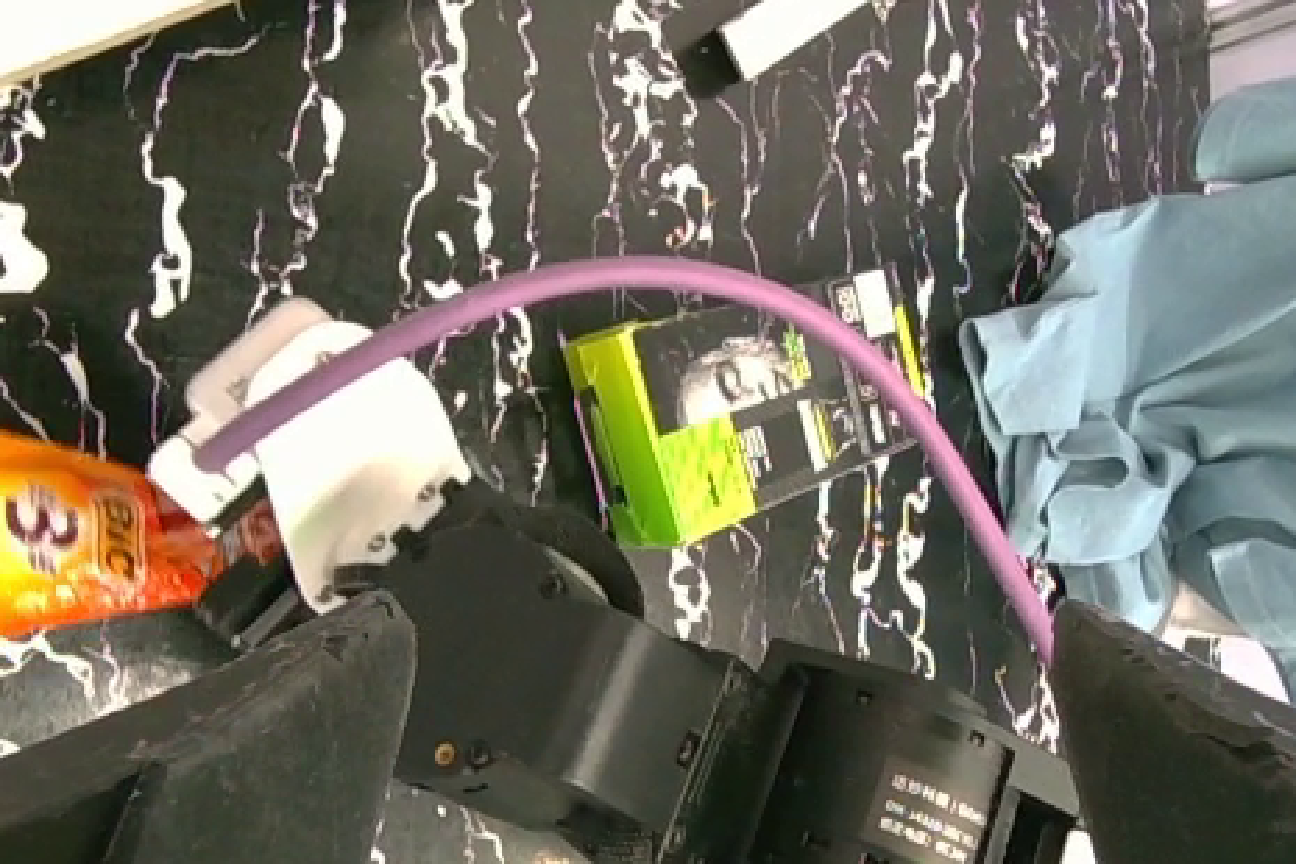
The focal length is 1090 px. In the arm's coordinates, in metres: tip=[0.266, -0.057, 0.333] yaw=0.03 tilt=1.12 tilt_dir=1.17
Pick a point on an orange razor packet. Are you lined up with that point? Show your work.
Orange razor packet: pixel (12, 533)
Spot straight below the gripper: (433, 598)
Gap right in the picture ≈ -0.051 m
Gap up in the picture ≈ 0.017 m
Picture right, in the arm's axes = (cos(yaw), sin(yaw)) = (cos(0.03), sin(0.03)) = (1.000, 0.030)
Picture up, in the arm's axes = (-sin(yaw), cos(yaw)) = (-0.030, 1.000)
Move = gap right × picture right + gap up × picture up = -0.051 × (1.000, 0.030) + 0.017 × (-0.030, 1.000) = (-0.052, 0.015) m
Target = tip + move = (0.266, -0.057) + (-0.052, 0.015) = (0.214, -0.042) m
Distance to move = √((-0.052)² + 0.015²) = 0.054 m
Lined up (within 0.02 m)? 0.054 ≥ 0.02, so no
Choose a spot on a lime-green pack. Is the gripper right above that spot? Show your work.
Lime-green pack: pixel (720, 413)
Spot straight below the gripper: (433, 598)
Gap right in the picture ≈ 0.216 m
Gap up in the picture ≈ 0.080 m
Picture right, in the arm's axes = (cos(yaw), sin(yaw)) = (cos(0.03), sin(0.03)) = (1.000, 0.030)
Picture up, in the arm's axes = (-sin(yaw), cos(yaw)) = (-0.030, 1.000)
Move = gap right × picture right + gap up × picture up = 0.216 × (1.000, 0.030) + 0.080 × (-0.030, 1.000) = (0.214, 0.086) m
Target = tip + move = (0.266, -0.057) + (0.214, 0.086) = (0.480, 0.029) m
Distance to move = √(0.214² + 0.086²) = 0.231 m
Lined up (within 0.02 m)? 0.231 ≥ 0.02, so no
